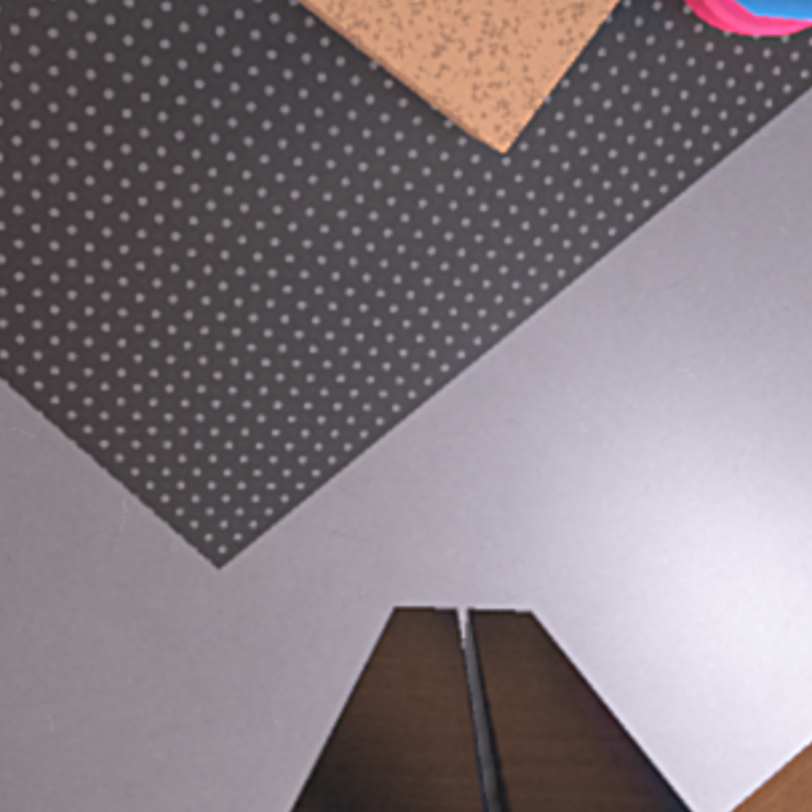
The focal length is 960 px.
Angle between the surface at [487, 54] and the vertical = 90°
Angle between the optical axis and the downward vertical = 28°
